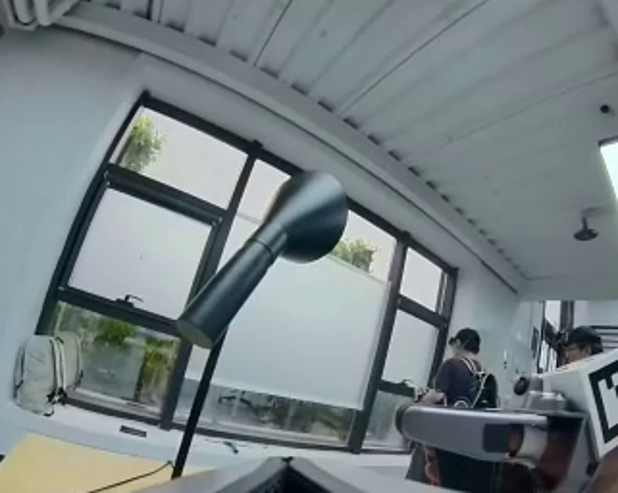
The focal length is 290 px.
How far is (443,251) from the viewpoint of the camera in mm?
3138

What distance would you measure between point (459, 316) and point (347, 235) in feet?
5.51

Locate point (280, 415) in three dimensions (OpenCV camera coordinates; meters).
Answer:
(-0.217, 1.322, 2.022)

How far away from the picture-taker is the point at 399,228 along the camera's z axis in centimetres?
298.7

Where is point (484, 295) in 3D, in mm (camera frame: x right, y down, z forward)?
(2089, 504, 3183)

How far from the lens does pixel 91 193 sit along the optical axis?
5.307 ft

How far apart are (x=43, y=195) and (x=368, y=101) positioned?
216.2 centimetres

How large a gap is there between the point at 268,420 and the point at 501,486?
219.9 centimetres

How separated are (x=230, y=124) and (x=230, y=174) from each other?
389 mm

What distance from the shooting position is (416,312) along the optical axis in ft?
9.59

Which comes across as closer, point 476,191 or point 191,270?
point 191,270

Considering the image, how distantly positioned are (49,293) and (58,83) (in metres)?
1.33

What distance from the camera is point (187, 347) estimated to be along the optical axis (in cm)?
173.2

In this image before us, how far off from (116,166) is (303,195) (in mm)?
1871

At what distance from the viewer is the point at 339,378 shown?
91.76 inches

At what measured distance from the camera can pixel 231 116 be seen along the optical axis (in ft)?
6.91

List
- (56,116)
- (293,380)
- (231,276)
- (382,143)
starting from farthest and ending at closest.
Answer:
(382,143)
(293,380)
(56,116)
(231,276)

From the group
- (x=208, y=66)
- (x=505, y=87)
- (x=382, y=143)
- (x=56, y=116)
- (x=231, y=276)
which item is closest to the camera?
(x=231, y=276)

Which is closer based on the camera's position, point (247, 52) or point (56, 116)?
point (56, 116)

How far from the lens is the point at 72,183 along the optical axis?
4.488 feet

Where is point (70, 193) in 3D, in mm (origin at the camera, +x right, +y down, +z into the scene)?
(-1314, -363, 1362)

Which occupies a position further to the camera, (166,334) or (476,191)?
(476,191)

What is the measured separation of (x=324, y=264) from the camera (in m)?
2.46
